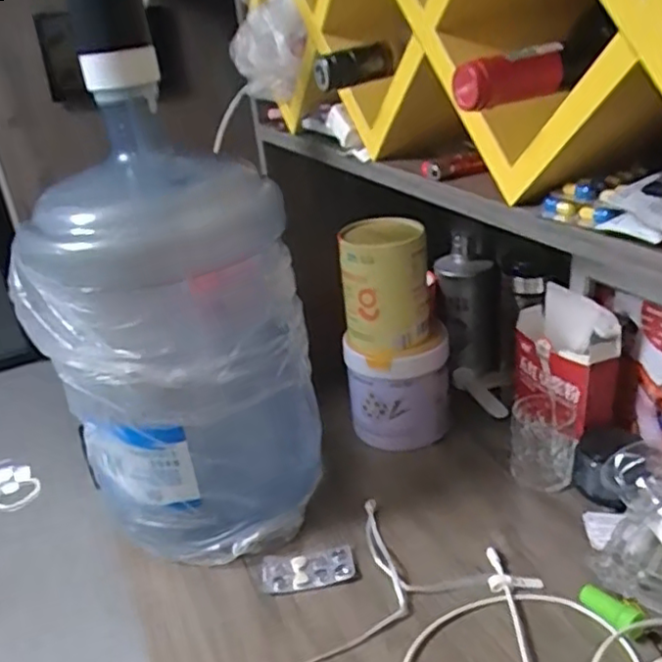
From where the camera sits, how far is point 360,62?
0.526 m

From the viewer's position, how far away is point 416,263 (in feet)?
2.371

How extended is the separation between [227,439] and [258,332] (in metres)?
0.112

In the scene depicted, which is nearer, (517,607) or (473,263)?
(517,607)

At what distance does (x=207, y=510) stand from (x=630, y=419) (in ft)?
1.558

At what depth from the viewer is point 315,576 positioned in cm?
66.0

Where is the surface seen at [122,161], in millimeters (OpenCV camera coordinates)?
(-181, -148, 575)

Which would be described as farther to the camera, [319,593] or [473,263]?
[473,263]

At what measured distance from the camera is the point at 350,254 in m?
0.730

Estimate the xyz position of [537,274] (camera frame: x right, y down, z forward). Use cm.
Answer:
(24.6, -6.7, 78.6)

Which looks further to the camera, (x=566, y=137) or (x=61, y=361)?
(x=61, y=361)

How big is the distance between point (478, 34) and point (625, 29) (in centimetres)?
18.1

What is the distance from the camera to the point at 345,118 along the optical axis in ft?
1.973

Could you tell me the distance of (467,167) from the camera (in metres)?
0.500

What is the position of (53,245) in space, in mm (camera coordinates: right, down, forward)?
(-235, -73, 560)

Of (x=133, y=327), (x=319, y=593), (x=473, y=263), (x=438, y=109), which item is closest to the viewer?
(x=438, y=109)

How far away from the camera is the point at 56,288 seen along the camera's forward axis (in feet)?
1.864

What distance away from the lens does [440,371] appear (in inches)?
31.36

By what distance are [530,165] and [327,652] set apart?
0.441 m

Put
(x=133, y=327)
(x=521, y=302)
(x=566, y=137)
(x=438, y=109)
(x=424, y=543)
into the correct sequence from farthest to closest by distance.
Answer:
(x=521, y=302), (x=424, y=543), (x=133, y=327), (x=438, y=109), (x=566, y=137)

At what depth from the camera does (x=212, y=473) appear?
25.69 inches

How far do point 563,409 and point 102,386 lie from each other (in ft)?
1.622

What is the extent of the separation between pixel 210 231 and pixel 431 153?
0.205m
